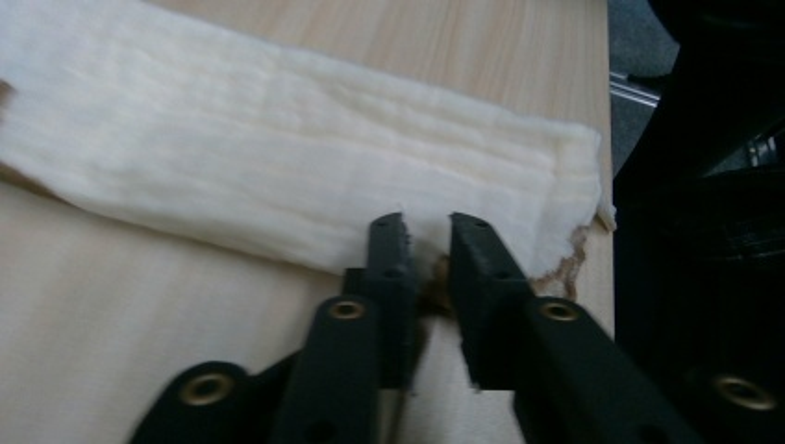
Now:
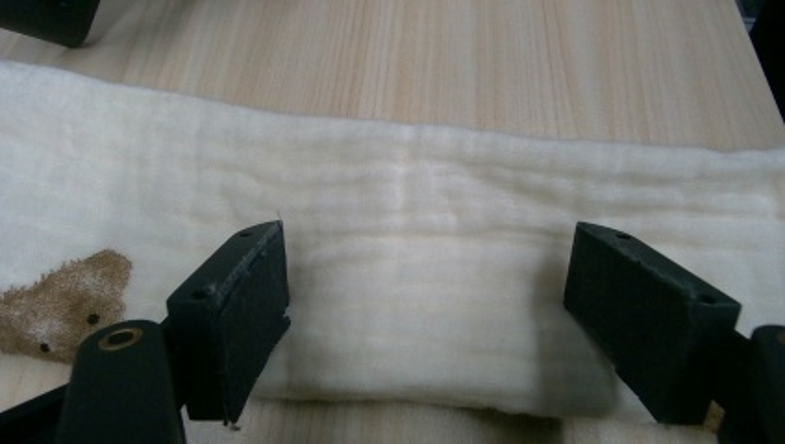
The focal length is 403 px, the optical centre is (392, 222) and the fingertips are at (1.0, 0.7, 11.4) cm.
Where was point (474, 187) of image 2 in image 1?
[319, 99]
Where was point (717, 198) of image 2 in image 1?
[508, 147]
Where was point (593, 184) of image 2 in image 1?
[411, 110]
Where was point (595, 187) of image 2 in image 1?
[412, 113]
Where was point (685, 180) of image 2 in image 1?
[484, 126]
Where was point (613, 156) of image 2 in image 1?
[431, 93]
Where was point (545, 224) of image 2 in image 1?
[371, 138]
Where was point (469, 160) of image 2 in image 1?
[318, 76]
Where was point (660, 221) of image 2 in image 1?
[462, 153]
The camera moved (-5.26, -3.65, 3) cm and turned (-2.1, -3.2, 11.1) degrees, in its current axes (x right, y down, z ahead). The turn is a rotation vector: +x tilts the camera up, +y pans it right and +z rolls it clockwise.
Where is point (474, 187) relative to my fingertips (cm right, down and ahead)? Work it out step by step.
Match in image 1: (319, 99)
Lens distortion: small
Corrected for the turn = (319, 99) rotated by (2.1, 3.2, -11.1) degrees = (318, 98)
Parallax in x = 318 - 474 = -156 px
Pixels from centre = 318 - 392 = -74 px
Depth = (focal length × move right - pixels from centre × move ahead) / parallax = (403 × (-5.26) - (-74) × 3) / (-156) = (-2119.78 - (-222)) / (-156) = -1897.78 / (-156) = 12.2 cm
Right of the camera = (x - centre x) × depth / focal length = (474 - 392) × 12.2 / 403 = 2.5 cm
Down from the camera = (y - centre y) × depth / focal length = (187 - 222) × 12.2 / 403 = -1.1 cm
Offset = (right, down, depth) - fingertips = (2.5, -1.1, 12.2) - (1.0, 0.7, 11.4) = (1.5, -1.8, 0.8) cm
Between the fingers? maybe
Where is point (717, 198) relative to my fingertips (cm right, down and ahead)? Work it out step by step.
Match in image 1: (508, 147)
Lens distortion: small
Corrected for the turn = (508, 147) rotated by (2.1, 3.2, -11.1) degrees = (515, 107)
Parallax in x = 515 - 717 = -202 px
Pixels from centre = 515 - 392 = 123 px
Depth = (focal length × move right - pixels from centre × move ahead) / parallax = (403 × (-5.26) - 123 × 3) / (-202) = (-2119.78 - 369) / (-202) = -2488.78 / (-202) = 12.3 cm
Right of the camera = (x - centre x) × depth / focal length = (717 - 392) × 12.3 / 403 = 9.9 cm
Down from the camera = (y - centre y) × depth / focal length = (198 - 222) × 12.3 / 403 = -0.7 cm
Offset = (right, down, depth) - fingertips = (9.9, -0.7, 12.3) - (1.0, 0.7, 11.4) = (8.9, -1.4, 0.9) cm
Between the fingers? no
